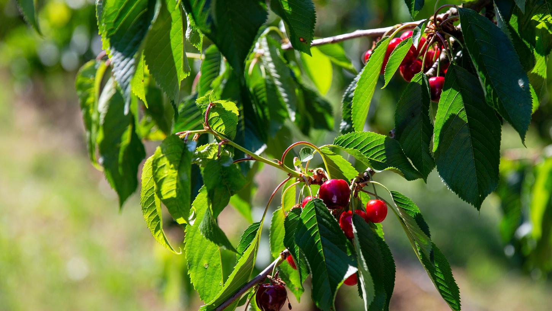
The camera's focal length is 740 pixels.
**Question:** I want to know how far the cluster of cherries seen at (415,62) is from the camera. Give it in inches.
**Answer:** The depth is 21.7in.

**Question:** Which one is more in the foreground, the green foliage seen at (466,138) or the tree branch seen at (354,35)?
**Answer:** The nearer one is the green foliage.

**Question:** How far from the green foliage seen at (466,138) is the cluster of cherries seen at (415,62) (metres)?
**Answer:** About 0.086m apart.

